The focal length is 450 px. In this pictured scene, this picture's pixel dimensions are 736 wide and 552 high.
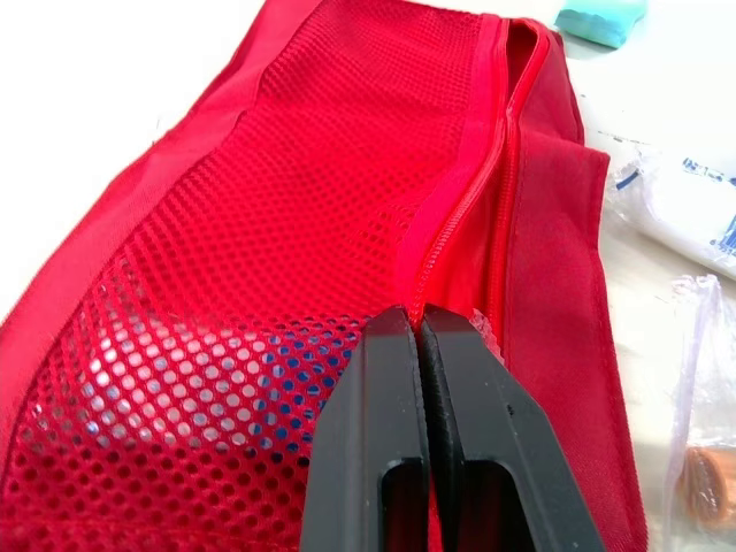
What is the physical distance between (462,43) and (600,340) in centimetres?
15.3

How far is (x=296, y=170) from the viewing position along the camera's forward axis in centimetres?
15.7

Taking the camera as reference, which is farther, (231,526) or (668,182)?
(668,182)

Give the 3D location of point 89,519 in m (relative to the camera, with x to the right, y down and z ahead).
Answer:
(-0.058, 0.050, 0.091)

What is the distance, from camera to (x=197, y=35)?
25.9 centimetres

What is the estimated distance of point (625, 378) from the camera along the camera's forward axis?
5.60 inches

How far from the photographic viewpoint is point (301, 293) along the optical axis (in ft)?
0.405

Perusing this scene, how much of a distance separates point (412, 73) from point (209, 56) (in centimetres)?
12.0

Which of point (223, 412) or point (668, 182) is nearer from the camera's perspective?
point (223, 412)

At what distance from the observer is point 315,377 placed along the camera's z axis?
0.105m

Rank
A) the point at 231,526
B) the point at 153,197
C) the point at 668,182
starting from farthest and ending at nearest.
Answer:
the point at 668,182, the point at 153,197, the point at 231,526

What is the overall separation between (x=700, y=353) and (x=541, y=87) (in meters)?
0.116

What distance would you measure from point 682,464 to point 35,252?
216mm

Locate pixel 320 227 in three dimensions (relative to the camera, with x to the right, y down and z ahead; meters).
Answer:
(-0.016, -0.016, 0.142)

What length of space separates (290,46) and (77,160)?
0.103m

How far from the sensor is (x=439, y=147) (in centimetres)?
16.7

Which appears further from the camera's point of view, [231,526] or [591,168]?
[591,168]

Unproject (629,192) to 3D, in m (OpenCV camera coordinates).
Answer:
(0.113, -0.037, 0.195)

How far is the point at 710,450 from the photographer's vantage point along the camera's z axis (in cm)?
12.9

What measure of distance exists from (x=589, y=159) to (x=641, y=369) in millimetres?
82

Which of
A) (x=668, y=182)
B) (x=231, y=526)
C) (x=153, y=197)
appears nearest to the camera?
(x=231, y=526)

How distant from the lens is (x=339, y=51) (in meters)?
0.200

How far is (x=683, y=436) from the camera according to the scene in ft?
0.432
